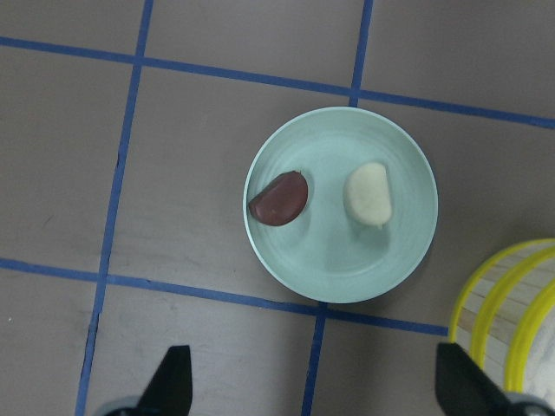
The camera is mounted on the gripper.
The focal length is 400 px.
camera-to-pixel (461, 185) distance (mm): 438
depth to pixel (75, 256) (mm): 440
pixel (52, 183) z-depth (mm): 443
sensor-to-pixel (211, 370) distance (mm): 435
